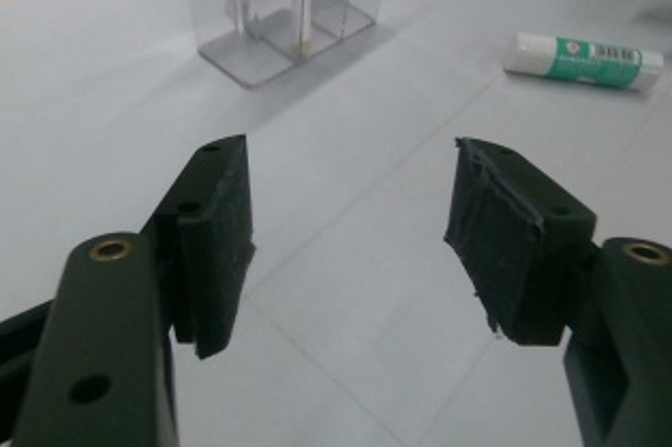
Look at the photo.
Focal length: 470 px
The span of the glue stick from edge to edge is 0.9 inches.
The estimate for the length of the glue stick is 3.8 inches.
